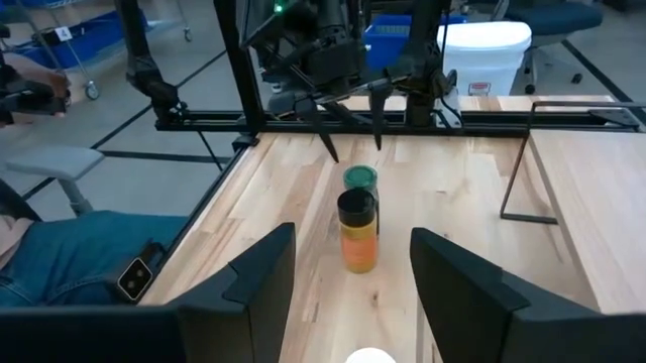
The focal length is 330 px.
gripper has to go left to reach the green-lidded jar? No
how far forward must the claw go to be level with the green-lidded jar About 30.8 cm, forward only.
